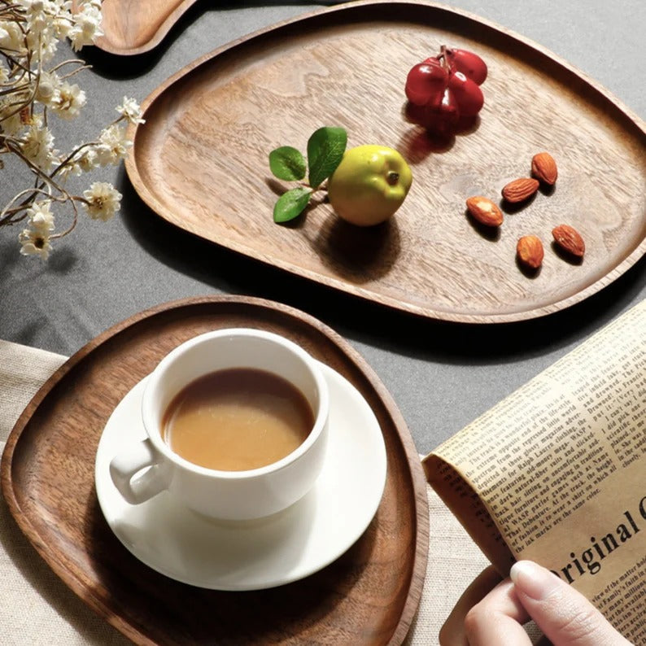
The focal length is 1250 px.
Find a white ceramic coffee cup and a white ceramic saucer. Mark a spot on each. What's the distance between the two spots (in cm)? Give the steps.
White ceramic coffee cup: pixel (216, 484), depth ~ 56.3 cm
White ceramic saucer: pixel (259, 537), depth ~ 59.6 cm
Offset across the image ~ 3.4 cm
Depth offset = 59.6 - 56.3 = 3.3 cm
Straight-line distance = sqrt(offset across the image**2 + depth offset**2) = sqrt(3.4**2 + 3.3**2) = 4.7 cm
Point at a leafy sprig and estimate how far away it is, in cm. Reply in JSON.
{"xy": [302, 168], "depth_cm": 79.4}
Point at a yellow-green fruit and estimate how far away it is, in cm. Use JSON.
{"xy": [369, 185], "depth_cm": 76.0}
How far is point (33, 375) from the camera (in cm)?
67.5
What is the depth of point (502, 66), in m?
0.898
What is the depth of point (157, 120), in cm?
82.0
